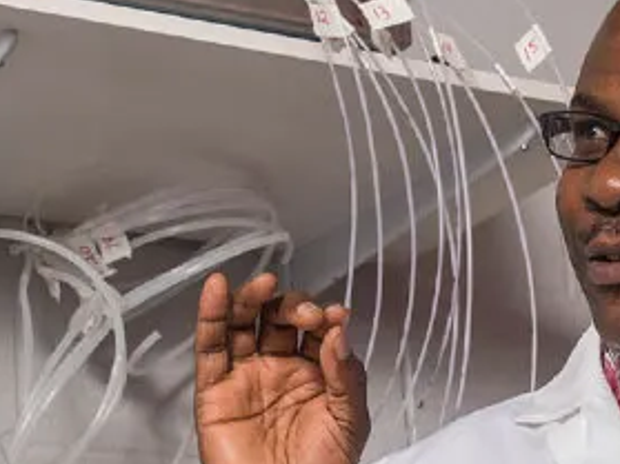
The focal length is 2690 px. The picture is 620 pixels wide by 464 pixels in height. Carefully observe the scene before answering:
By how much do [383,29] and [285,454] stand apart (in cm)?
50

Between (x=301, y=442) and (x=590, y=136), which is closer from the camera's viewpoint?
(x=301, y=442)

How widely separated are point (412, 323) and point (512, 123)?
1.17 feet

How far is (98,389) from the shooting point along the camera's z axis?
2.34 meters

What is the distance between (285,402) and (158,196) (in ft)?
1.92

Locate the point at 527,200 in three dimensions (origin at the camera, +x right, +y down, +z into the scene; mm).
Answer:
(215, -31, 2646)

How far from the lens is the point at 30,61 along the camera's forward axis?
1.96 meters

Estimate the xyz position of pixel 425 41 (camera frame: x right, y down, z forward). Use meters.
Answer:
(0.09, -0.15, 2.16)

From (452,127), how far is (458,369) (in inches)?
16.4

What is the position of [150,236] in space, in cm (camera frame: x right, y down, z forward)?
(-13, 0, 226)

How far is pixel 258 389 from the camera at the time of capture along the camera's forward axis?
169 centimetres

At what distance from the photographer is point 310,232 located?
241 cm

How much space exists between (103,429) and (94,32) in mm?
525

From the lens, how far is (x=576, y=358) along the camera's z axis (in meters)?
2.16

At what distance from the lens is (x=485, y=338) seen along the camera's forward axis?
2.55 meters

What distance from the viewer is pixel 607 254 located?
80.5 inches

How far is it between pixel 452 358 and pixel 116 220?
394mm

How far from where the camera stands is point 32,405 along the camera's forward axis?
7.26ft

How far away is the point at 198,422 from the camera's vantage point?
1.69 meters
